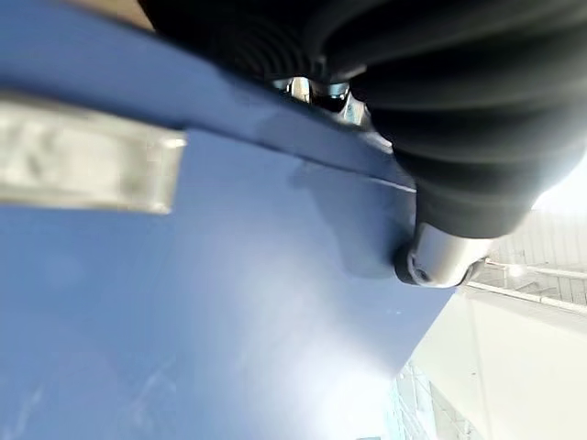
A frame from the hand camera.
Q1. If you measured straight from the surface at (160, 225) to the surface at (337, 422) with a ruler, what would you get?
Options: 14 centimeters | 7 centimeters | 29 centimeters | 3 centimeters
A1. 14 centimeters

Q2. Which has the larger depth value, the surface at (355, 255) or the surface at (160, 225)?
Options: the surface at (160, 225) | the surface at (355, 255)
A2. the surface at (355, 255)

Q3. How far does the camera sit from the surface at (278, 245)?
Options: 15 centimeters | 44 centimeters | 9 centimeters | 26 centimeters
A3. 9 centimeters

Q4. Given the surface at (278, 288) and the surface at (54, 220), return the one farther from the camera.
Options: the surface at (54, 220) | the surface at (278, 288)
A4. the surface at (278, 288)

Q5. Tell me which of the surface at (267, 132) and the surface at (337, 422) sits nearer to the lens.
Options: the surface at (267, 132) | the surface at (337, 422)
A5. the surface at (267, 132)

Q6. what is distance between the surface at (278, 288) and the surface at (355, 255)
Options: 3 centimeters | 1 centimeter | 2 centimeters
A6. 3 centimeters

